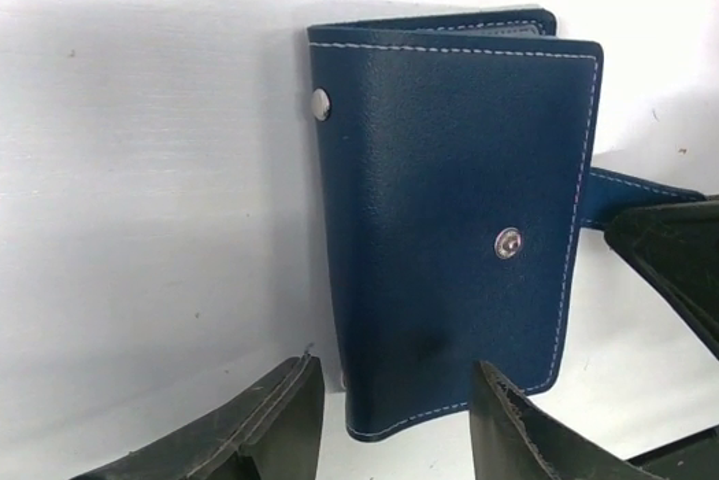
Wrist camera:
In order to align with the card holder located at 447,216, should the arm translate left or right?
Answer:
right
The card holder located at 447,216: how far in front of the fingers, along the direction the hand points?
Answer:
3.0 centimeters
